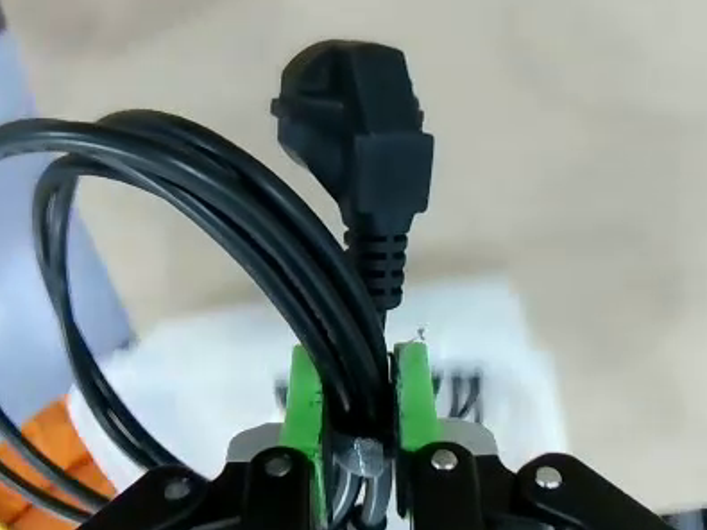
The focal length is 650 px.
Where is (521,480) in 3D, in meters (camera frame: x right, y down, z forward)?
(0.028, 0.036, 0.102)

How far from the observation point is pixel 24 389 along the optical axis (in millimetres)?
2154

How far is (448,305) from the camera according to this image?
0.405m

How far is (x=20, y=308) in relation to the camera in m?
1.930

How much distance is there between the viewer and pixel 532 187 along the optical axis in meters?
0.392

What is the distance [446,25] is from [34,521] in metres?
1.405

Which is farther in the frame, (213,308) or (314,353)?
(213,308)

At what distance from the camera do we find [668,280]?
0.402 metres

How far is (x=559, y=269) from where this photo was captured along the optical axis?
0.416 metres

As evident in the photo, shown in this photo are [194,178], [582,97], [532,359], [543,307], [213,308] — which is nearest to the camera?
[194,178]

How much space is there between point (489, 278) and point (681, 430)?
214 millimetres

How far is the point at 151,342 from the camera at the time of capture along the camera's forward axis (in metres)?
0.460

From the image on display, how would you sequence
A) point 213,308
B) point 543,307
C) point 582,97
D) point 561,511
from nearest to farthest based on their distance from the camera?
point 561,511, point 582,97, point 543,307, point 213,308

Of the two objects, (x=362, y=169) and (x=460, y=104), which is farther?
(x=460, y=104)

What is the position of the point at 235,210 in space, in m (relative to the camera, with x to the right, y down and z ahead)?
(-0.022, -0.010, 0.121)

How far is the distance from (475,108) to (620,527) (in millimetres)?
316

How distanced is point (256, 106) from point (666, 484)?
45.3 cm

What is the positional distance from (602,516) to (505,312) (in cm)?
33.5

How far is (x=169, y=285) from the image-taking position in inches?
19.65

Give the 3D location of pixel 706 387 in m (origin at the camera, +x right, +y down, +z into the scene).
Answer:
(0.267, 0.097, 0.438)

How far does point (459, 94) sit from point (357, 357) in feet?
0.901

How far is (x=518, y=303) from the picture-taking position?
1.432 feet

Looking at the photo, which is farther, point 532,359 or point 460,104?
point 460,104
